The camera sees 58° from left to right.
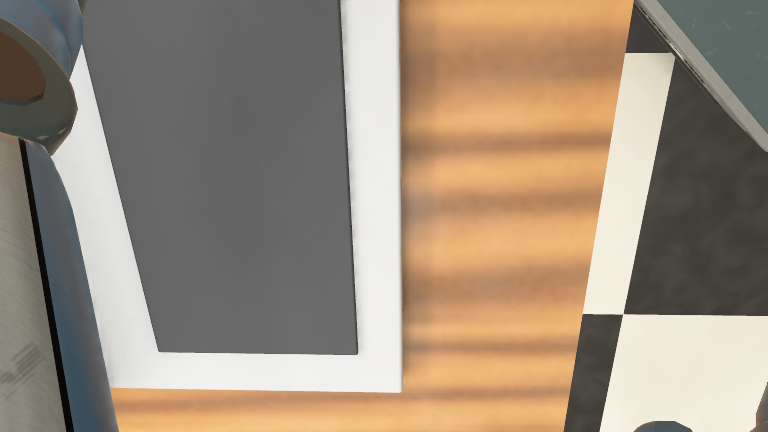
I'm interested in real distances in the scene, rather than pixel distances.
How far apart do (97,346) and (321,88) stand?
23.1 cm

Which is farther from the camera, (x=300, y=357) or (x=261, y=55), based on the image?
(x=300, y=357)

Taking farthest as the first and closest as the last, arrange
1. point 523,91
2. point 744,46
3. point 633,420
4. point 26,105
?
point 633,420, point 744,46, point 523,91, point 26,105

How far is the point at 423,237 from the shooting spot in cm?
34.3

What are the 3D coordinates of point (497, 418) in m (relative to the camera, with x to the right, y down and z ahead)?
(0.067, 0.119, 0.406)

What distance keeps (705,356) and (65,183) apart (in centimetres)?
130.5

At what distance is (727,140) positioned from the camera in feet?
3.613

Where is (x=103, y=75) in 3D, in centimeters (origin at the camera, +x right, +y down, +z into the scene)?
(-11.7, -5.9, 28.7)

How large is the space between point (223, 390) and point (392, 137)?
19.7 centimetres

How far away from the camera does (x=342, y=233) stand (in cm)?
32.2

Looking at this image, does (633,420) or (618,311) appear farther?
(633,420)

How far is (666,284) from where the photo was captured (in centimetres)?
125.0

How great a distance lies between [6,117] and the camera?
2.81 inches

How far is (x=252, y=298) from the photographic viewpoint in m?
0.345

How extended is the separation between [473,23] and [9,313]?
0.841ft

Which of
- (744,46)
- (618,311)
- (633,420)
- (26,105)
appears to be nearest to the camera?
(26,105)

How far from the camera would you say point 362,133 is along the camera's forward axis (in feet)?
0.981

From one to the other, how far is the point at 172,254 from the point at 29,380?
28.8cm

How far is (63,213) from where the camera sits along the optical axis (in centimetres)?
7.0

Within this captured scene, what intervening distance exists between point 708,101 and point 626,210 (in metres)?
0.218

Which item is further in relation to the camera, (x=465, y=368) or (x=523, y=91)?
(x=465, y=368)

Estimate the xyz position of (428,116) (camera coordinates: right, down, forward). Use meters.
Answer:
(0.020, -0.045, 0.310)

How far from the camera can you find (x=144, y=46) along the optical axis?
28.0 cm
